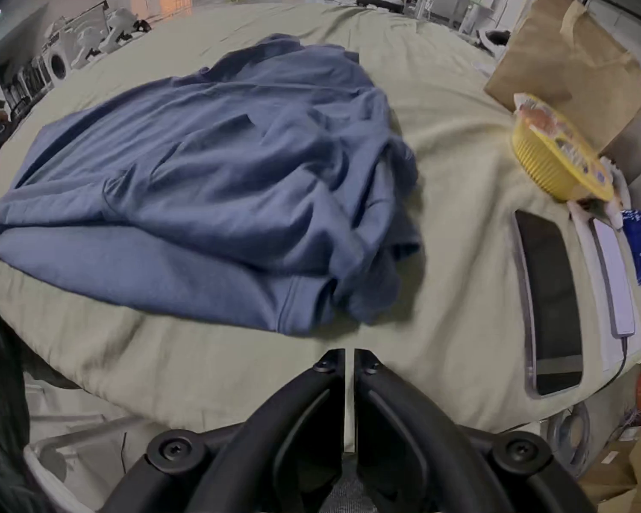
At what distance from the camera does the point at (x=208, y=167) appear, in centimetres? 16.8 cm
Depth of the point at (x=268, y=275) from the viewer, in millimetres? 145 mm
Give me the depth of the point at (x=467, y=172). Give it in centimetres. 19.6 cm
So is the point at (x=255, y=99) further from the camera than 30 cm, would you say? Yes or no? no
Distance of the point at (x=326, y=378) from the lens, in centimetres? 8.1 cm
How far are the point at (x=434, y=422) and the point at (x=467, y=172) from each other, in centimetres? 22.1 cm
